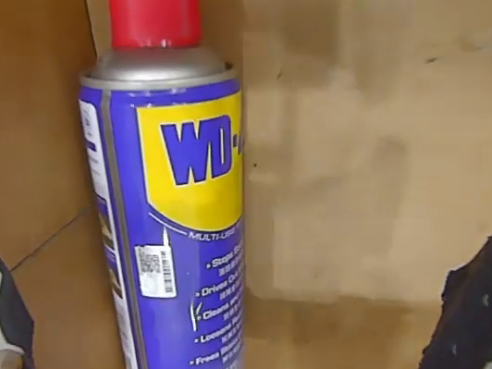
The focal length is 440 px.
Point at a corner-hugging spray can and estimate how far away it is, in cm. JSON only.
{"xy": [160, 101], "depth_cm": 15.3}
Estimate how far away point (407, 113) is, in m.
0.194
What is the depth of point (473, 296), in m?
0.093
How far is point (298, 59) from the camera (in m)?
0.193
